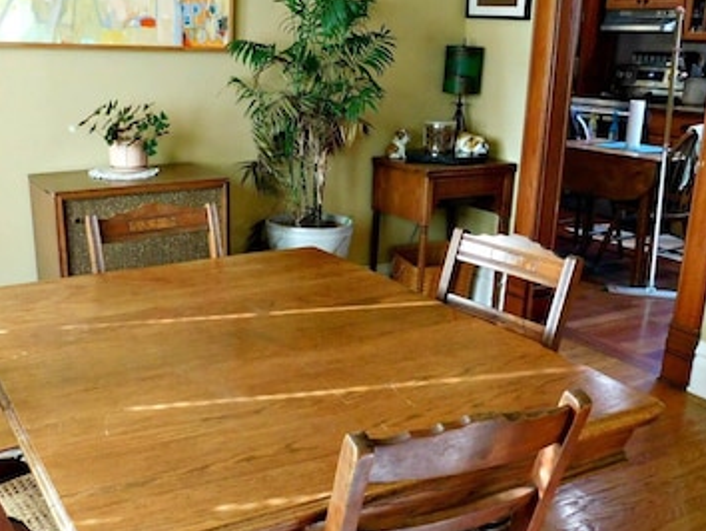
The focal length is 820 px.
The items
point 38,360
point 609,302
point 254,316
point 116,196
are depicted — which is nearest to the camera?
point 38,360

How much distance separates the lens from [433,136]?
4.46m

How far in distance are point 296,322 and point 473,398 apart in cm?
55

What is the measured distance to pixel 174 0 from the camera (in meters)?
3.75

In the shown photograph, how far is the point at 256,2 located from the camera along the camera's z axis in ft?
13.1

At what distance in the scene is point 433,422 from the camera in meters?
1.48

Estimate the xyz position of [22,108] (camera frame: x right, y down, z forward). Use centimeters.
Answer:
(-144, -68, 350)

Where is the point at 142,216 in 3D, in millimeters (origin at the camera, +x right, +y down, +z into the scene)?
(-656, -151, 2508)

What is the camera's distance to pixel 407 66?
456cm

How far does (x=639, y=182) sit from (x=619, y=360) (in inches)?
61.3

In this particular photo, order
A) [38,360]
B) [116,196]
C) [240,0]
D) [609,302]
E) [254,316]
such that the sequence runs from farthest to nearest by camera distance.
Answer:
[609,302], [240,0], [116,196], [254,316], [38,360]

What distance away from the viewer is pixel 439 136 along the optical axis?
446 cm

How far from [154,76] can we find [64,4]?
0.50 m

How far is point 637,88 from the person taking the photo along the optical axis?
6.88 metres

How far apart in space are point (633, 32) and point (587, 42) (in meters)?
0.39

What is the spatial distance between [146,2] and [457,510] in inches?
118

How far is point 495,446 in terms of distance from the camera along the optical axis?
1209 mm

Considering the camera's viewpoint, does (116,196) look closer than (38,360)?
No

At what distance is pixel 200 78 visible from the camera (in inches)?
155

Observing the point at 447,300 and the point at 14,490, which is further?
the point at 447,300

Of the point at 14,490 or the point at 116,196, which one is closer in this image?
the point at 14,490

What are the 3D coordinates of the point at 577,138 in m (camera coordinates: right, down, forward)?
(1.61, -0.91, 6.18)

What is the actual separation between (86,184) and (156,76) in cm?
70
